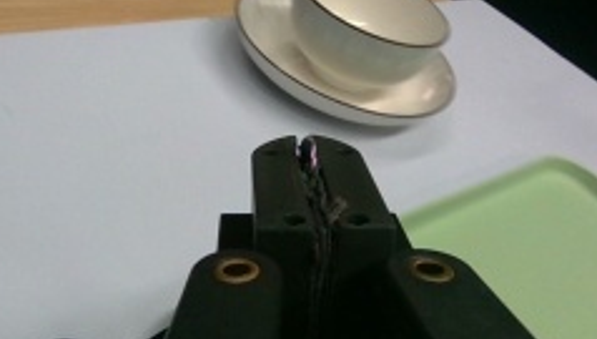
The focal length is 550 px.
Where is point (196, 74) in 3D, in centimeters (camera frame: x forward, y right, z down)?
(38.3, -7.3, -6.8)

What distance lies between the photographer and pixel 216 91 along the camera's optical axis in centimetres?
37.6

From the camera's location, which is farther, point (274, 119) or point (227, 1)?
point (227, 1)

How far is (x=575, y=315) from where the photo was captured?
13.42 inches

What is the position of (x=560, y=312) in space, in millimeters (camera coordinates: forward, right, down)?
(337, 155, 85)

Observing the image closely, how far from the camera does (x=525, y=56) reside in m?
0.614

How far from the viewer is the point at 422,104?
0.415m

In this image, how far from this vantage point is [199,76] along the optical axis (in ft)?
1.250

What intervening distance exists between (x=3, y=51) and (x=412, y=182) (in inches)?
11.09

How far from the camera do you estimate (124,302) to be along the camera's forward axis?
0.789 ft

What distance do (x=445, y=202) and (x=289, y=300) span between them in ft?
0.940

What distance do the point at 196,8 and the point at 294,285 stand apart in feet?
1.467

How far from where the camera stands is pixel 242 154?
34.0cm

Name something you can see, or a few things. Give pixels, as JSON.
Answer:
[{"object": "spoon handle", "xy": [312, 156]}]

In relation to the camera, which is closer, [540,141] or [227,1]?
[540,141]

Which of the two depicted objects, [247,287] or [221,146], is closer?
[247,287]

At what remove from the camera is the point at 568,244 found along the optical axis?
15.31 inches
